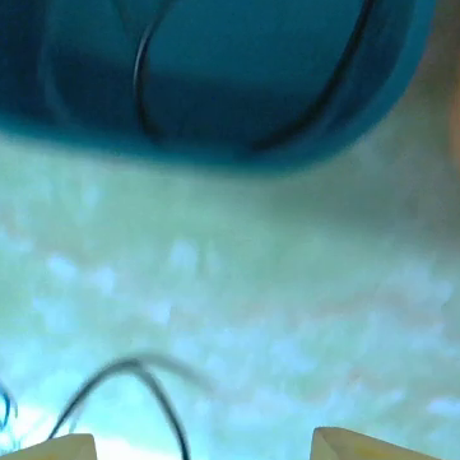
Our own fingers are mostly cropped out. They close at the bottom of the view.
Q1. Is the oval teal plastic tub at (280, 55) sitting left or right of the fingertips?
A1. Hmm, right.

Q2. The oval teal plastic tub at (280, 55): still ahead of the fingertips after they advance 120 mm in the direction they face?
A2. yes

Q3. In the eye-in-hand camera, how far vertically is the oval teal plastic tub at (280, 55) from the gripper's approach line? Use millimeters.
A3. 63 mm up relative to the gripper axis.

